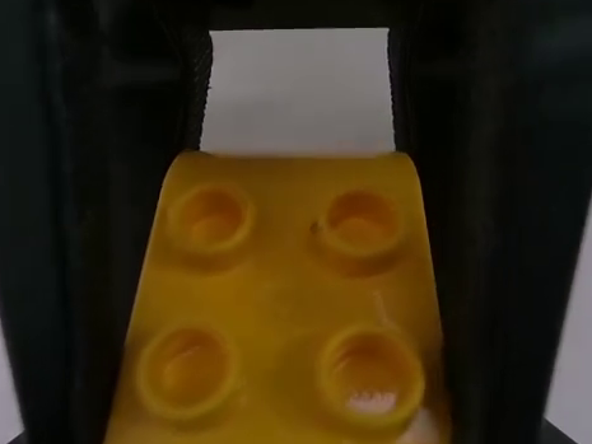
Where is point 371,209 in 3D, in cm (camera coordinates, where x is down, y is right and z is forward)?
(-0.2, 0.9, 6.2)

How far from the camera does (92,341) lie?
0.182 feet

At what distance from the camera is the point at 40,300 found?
0.167 ft

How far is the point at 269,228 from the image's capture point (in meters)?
0.061

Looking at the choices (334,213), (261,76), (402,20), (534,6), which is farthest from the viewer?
(261,76)

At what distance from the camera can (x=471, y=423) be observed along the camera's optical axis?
0.176 feet

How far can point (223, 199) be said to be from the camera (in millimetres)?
62

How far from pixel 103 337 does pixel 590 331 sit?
0.342 ft

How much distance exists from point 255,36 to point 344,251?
0.140 metres

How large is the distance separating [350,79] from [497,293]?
12.5cm

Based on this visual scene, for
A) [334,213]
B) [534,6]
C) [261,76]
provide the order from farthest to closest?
[261,76], [334,213], [534,6]

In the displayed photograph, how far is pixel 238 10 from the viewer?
0.317 feet

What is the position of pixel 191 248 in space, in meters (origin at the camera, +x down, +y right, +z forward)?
(0.003, -0.012, 0.059)

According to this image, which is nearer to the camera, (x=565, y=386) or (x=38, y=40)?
(x=38, y=40)

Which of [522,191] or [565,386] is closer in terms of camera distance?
[522,191]

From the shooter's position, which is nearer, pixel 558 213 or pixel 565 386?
pixel 558 213

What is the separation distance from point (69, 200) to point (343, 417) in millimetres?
34

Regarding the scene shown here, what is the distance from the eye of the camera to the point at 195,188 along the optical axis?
0.063 meters

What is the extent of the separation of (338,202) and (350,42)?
0.127 meters

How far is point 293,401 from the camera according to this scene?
5.2 cm

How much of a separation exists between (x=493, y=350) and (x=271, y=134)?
110mm

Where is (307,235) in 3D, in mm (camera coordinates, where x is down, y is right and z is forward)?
(2, 1, 61)

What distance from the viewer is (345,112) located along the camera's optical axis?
15.2cm
